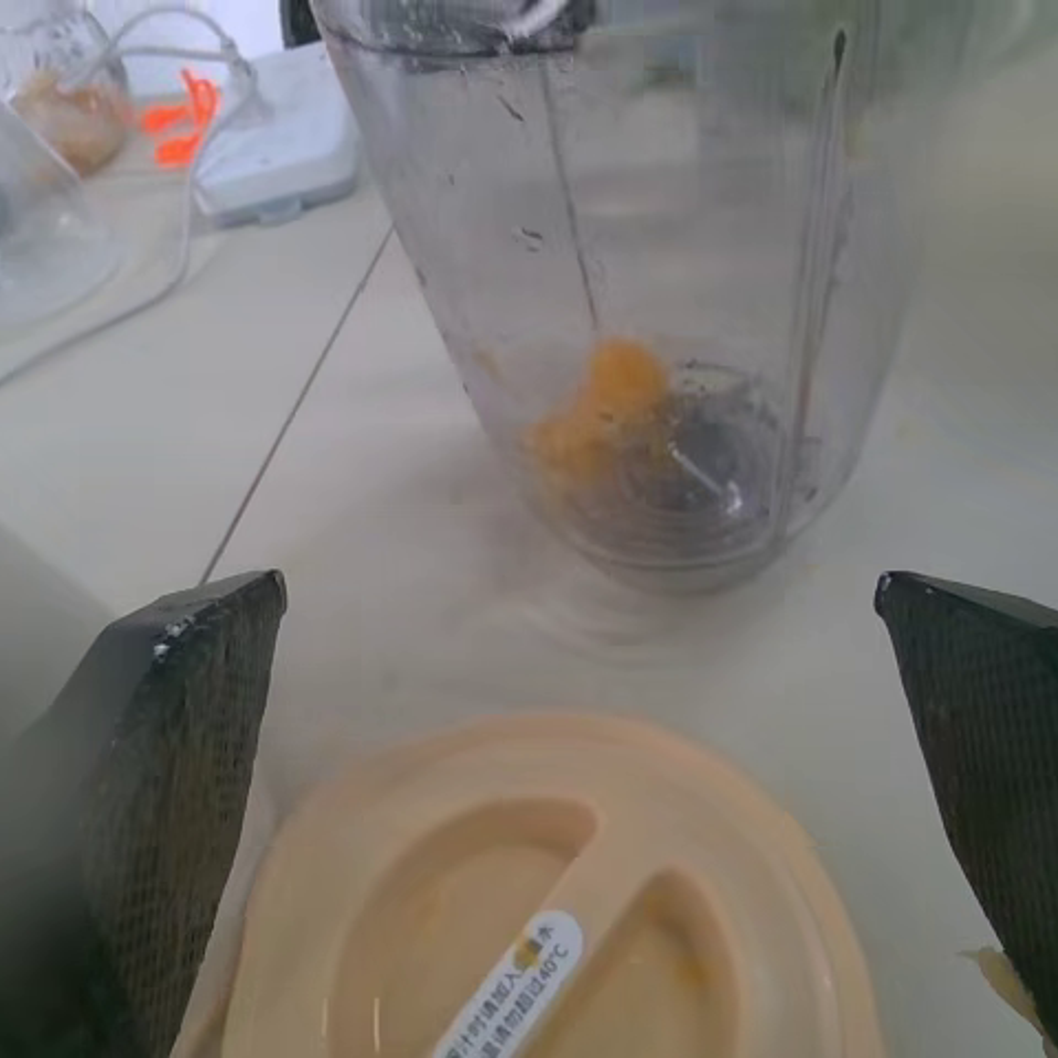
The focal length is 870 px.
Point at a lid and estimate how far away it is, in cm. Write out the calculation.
Position in the image: (549, 915)
Endpoints: (256, 887), (832, 887)
Size in pixels = 832 − 256 = 576 px
Physical size ≈ 12.2 cm
Distance from the camera = focal length × physical size / size in pixels = 870 × 12.2 / 576 = 18.4 cm
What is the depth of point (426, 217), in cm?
16.3
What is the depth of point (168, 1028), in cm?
6.8
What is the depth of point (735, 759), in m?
0.210
